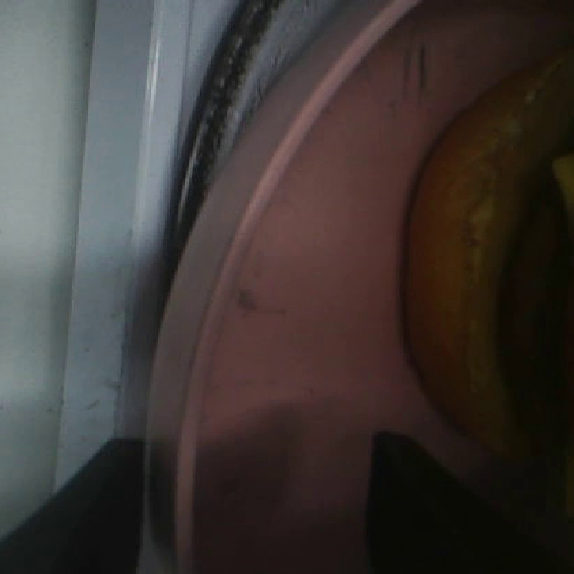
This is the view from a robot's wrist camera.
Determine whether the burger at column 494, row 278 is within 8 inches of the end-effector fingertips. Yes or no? Yes
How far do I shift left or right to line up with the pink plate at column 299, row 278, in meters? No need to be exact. Right: 0.01 meters
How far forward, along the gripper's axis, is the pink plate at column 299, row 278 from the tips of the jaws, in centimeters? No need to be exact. 5 centimeters
